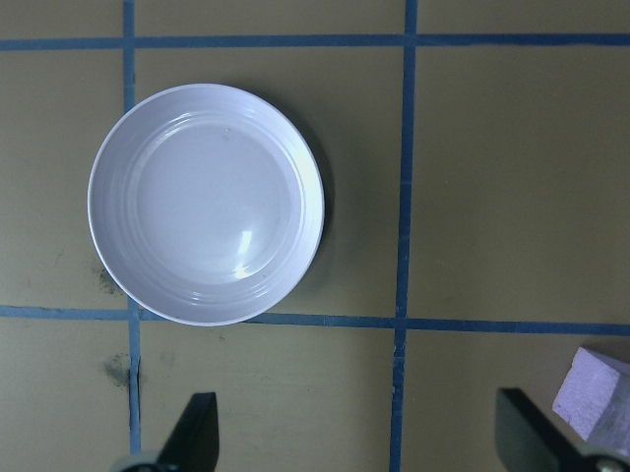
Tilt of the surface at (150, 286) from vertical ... 48 deg
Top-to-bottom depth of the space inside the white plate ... 0.9 inches
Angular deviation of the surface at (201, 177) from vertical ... 88 deg
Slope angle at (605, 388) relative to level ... 88 deg
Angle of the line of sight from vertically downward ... 7 deg
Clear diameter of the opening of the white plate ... 7.5 inches
